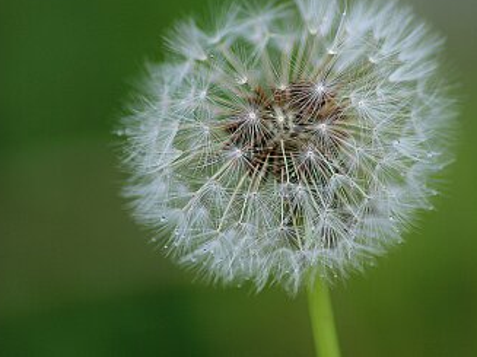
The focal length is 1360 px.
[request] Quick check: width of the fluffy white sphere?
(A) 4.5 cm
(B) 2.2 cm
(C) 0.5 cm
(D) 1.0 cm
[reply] (A) 4.5 cm
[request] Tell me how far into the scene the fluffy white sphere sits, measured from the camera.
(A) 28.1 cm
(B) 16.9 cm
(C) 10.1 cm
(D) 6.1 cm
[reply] (B) 16.9 cm
